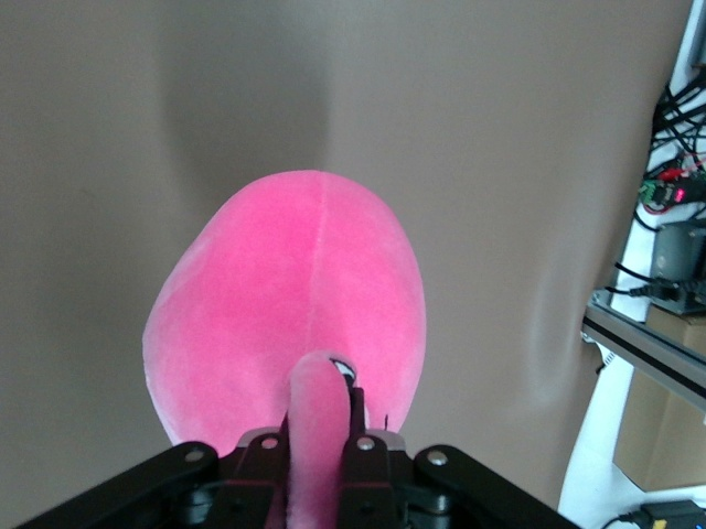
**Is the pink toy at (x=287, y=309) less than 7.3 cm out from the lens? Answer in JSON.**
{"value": false}

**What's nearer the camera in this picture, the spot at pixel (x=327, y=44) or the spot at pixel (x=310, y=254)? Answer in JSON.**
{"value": "spot at pixel (x=310, y=254)"}

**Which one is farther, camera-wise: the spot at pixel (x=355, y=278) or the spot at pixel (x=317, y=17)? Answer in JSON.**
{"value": "spot at pixel (x=317, y=17)"}

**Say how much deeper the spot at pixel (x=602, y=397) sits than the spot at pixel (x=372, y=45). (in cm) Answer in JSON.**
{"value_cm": 21.0}

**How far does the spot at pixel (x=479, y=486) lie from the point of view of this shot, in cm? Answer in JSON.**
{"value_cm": 10.0}

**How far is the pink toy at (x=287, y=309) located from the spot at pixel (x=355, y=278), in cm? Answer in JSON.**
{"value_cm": 3.2}

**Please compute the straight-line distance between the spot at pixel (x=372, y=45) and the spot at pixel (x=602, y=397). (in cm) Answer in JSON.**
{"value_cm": 60.9}

